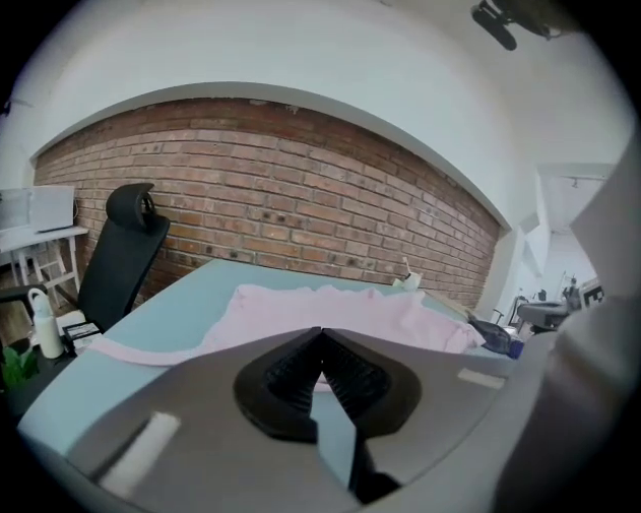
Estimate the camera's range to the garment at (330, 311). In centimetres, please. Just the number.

35.7

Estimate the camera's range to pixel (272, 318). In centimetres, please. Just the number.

28.9

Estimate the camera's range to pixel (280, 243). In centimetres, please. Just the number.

60.4

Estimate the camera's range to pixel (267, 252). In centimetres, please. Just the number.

60.1

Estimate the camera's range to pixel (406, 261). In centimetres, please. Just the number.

70.8

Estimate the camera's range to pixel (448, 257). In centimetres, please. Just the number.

82.6

